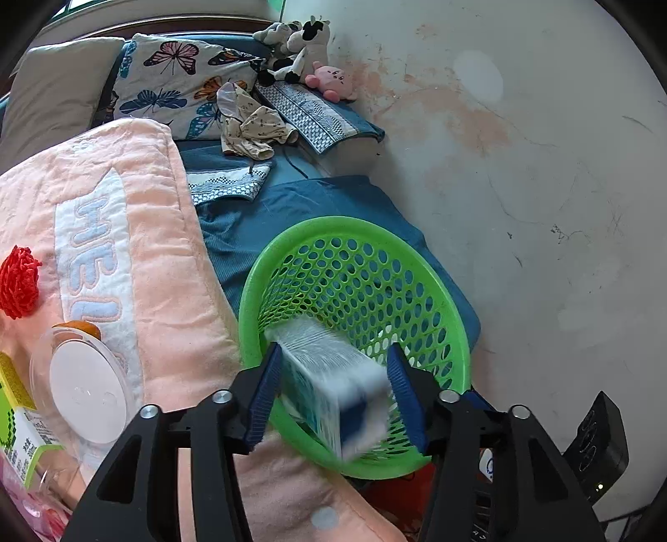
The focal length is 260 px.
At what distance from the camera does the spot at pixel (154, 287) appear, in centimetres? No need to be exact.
Approximately 17 cm.

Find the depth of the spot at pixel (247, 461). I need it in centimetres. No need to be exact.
It's 14 cm away.

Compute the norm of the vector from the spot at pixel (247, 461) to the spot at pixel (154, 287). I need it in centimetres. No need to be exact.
I'd say 15 cm.

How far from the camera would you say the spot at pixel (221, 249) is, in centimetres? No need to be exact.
55 cm from the camera.

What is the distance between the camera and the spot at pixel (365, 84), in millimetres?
About 791 mm from the camera.

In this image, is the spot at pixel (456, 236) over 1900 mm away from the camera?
no

